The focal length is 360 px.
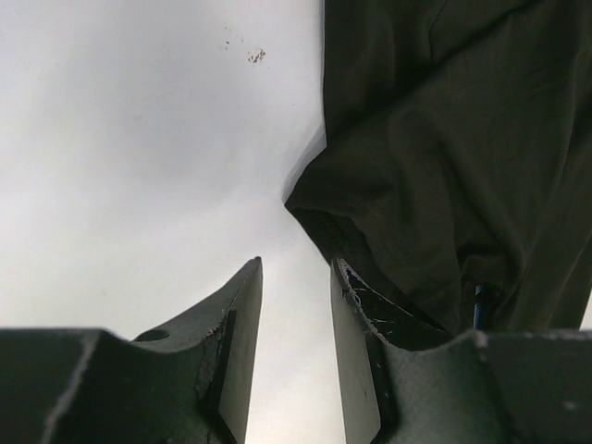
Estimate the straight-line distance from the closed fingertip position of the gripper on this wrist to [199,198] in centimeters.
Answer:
5.7

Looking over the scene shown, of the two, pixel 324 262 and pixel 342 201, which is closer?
pixel 342 201

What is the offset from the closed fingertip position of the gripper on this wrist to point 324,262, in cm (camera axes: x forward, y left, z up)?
(5.9, -1.7, -0.8)

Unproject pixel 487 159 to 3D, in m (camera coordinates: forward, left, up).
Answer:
(0.205, -0.109, 0.033)

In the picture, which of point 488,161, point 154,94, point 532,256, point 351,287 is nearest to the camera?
point 351,287

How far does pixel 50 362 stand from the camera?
3.1 cm

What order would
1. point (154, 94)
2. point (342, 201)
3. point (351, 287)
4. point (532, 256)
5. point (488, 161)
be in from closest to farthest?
point (351, 287), point (154, 94), point (342, 201), point (488, 161), point (532, 256)

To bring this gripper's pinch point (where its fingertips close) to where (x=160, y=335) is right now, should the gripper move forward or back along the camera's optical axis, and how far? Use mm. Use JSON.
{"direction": "back", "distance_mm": 77}

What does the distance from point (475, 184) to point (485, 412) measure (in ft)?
0.625

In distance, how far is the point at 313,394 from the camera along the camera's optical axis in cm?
24.0

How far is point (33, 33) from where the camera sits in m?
0.130

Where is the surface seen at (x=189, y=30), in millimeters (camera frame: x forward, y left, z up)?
(147, 45, 77)

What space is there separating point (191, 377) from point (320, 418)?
0.229 meters

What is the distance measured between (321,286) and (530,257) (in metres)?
0.154

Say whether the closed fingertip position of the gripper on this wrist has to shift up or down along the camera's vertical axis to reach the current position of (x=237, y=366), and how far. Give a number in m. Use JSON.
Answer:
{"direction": "down", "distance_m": 0.022}

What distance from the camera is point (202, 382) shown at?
63mm

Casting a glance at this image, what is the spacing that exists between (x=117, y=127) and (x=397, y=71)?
0.131m

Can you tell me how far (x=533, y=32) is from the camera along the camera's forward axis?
189 millimetres

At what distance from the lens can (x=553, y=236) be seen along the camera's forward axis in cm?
24.7

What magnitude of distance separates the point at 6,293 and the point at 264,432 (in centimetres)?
17.2

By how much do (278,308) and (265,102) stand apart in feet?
0.373

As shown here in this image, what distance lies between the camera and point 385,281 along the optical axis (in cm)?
21.2

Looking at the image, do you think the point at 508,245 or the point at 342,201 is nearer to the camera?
the point at 342,201

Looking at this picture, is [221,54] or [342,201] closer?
[221,54]

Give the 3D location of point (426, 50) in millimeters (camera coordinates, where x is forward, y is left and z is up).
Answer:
(174, -63, 82)

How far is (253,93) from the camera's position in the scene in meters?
0.164

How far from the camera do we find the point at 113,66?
142 millimetres
